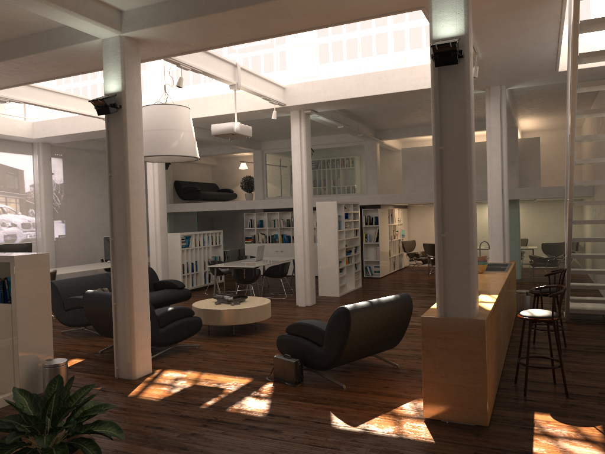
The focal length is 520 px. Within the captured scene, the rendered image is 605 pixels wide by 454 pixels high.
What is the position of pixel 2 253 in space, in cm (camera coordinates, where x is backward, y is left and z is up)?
(-741, 425, -38)

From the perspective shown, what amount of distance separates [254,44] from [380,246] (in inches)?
328

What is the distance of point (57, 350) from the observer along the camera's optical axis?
31.5 feet

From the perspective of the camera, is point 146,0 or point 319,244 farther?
point 319,244

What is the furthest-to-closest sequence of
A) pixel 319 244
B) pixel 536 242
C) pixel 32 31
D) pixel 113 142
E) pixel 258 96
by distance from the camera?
1. pixel 536 242
2. pixel 319 244
3. pixel 258 96
4. pixel 32 31
5. pixel 113 142

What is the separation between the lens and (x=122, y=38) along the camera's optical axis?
756 centimetres

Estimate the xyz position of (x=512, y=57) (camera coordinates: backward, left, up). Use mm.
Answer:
(-9207, -3691, 2985)

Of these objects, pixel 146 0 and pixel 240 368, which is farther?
pixel 240 368

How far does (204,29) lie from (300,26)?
4.44 feet

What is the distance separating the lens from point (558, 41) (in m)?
8.45

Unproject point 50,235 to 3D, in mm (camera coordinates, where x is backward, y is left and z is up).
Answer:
(-17543, 8437, -287)

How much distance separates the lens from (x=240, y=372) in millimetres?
7885

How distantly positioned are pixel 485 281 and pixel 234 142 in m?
12.7

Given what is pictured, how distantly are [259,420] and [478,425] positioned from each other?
2424mm

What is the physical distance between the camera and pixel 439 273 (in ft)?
18.9

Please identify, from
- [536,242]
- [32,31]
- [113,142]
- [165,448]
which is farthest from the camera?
[536,242]

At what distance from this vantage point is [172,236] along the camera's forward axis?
16.2 metres

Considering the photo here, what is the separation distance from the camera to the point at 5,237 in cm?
1645

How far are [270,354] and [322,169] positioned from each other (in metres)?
12.2

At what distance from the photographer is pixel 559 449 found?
5.04 meters

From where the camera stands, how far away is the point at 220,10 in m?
6.82

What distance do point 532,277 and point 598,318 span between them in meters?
5.87

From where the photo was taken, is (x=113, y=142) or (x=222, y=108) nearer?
(x=113, y=142)
